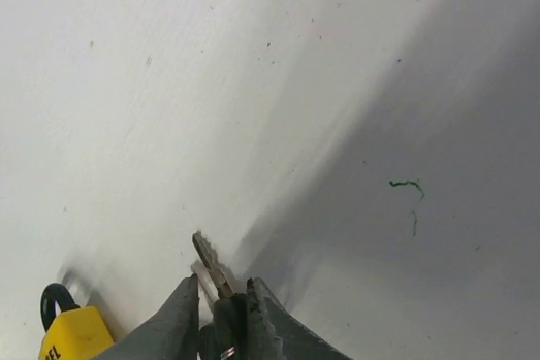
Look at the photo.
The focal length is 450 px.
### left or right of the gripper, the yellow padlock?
left

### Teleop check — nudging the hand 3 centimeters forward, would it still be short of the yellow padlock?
nope

